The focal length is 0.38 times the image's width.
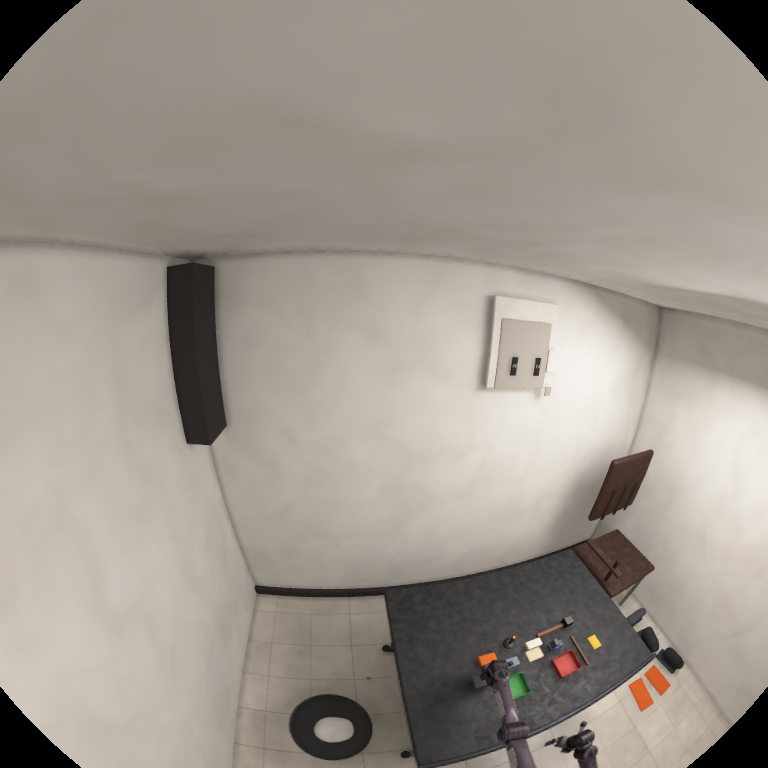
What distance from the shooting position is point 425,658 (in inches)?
38.14

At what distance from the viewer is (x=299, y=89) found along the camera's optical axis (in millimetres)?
187

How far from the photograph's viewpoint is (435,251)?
127.4 cm

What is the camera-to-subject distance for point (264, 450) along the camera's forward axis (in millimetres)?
1582

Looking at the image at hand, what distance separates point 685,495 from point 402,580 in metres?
2.486

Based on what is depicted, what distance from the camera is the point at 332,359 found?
1483 mm

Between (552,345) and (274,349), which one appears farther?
(552,345)

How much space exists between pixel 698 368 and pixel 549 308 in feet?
4.862

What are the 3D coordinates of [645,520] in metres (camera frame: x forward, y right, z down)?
(1.704, 2.359, 1.231)

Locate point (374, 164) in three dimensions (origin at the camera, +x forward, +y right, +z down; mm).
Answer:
(398, -16, -367)

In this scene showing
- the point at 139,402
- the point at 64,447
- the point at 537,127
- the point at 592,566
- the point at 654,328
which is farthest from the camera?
the point at 654,328

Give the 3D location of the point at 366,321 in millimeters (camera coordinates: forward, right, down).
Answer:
(1449, -87, -312)

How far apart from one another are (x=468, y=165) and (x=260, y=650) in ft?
9.002

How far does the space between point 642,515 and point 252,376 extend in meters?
3.303

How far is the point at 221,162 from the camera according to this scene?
1.069 feet

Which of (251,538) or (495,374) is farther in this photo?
(251,538)

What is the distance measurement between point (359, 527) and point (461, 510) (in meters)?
0.721

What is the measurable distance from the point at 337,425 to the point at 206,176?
136.7 cm

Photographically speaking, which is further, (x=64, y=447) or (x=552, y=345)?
(x=552, y=345)

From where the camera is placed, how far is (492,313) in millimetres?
1488

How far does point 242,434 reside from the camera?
1537mm

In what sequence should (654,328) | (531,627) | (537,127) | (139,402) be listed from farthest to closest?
1. (654,328)
2. (531,627)
3. (139,402)
4. (537,127)

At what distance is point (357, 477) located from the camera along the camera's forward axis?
5.599ft
